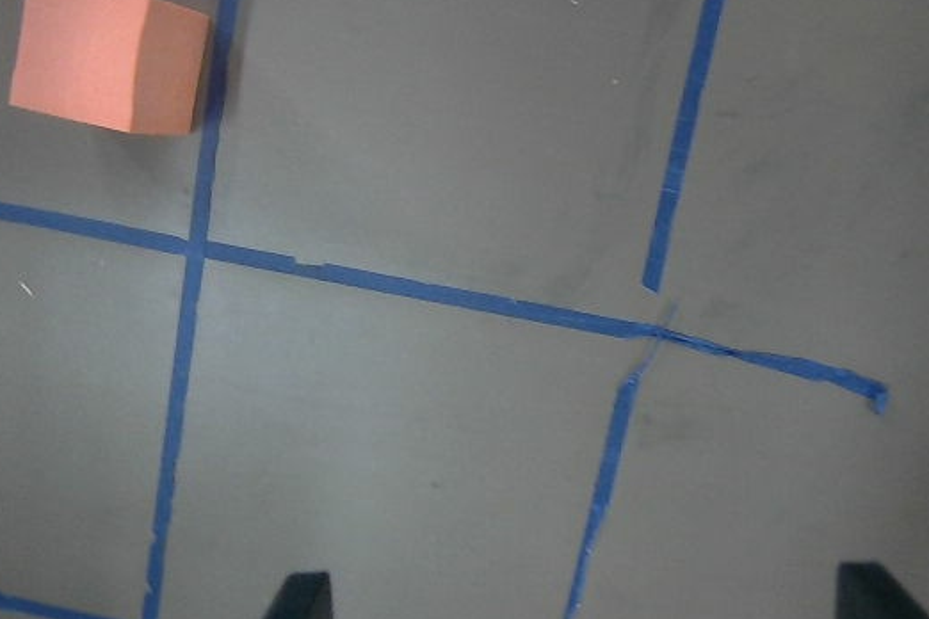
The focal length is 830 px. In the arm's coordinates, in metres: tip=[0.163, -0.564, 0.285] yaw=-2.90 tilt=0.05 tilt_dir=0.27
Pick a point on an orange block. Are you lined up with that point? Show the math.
Orange block: at (109, 56)
Spot straight below the gripper: (572, 340)
Gap right in the image ~ -0.206 m
Gap up in the image ~ 0.146 m
Image right, in the arm's axes = (cos(yaw), sin(yaw)) = (cos(-2.90), sin(-2.90)) = (-0.971, -0.239)
Image up, in the arm's axes = (-sin(yaw), cos(yaw)) = (0.239, -0.971)
Move = gap right * image right + gap up * image up = -0.206 * (-0.971, -0.239) + 0.146 * (0.239, -0.971) = (0.235, -0.093) m
Target = tip + move = (0.163, -0.564) + (0.235, -0.093) = (0.398, -0.657) m
Distance to move = sqrt(0.235**2 + (-0.093)**2) = 0.253 m
Lined up (within 0.02 m)? 0.253 >= 0.02, so no
